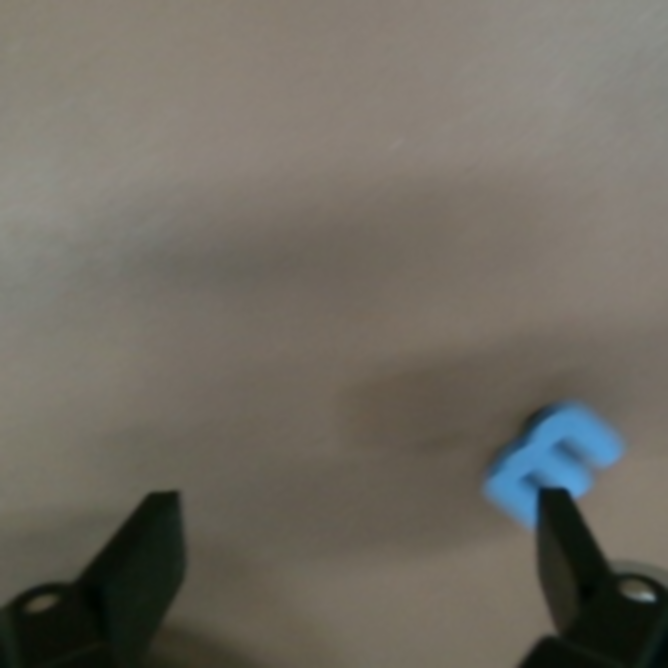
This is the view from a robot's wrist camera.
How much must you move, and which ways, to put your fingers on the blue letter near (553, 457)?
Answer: right by 55 millimeters, up by 2 millimeters, forward by 26 millimeters
